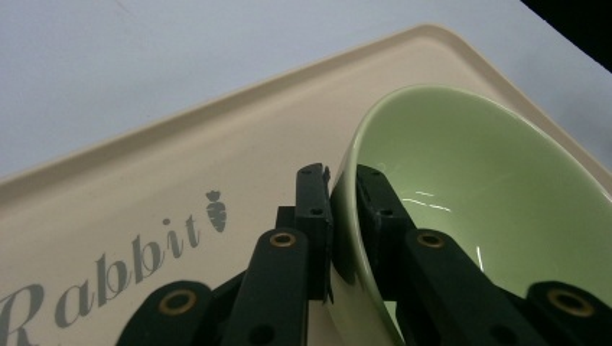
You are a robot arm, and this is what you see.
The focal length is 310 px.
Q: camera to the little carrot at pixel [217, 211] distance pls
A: Roughly 0.140 m.
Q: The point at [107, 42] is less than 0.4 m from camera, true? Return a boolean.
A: true
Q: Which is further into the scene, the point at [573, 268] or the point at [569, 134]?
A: The point at [569, 134] is further away.
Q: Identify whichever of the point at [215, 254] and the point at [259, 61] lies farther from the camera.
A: The point at [259, 61] sits farther back.
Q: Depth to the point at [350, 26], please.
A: Depth: 0.246 m.
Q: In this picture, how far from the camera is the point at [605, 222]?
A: I'd say 0.100 m.
